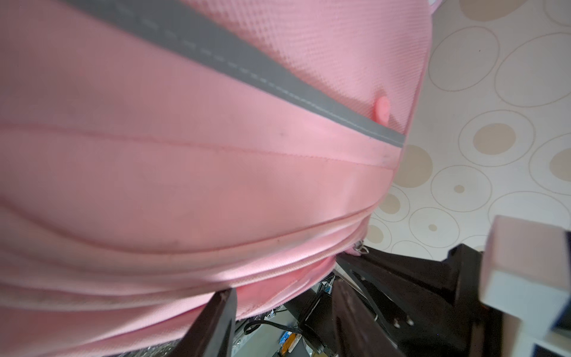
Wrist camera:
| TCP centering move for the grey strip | 2.6cm left, 9.7cm up. |
